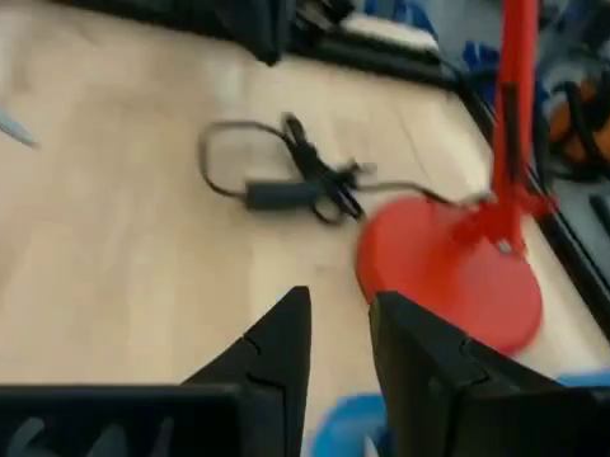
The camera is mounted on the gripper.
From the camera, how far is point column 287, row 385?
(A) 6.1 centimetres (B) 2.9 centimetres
A
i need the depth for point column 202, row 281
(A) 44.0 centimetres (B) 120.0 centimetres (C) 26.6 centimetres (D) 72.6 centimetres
C
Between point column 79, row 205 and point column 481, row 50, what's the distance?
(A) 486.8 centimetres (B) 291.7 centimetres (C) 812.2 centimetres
B
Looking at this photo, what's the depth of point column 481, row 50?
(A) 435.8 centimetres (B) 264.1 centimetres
B
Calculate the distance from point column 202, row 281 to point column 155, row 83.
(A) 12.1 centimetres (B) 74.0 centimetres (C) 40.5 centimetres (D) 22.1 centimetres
D
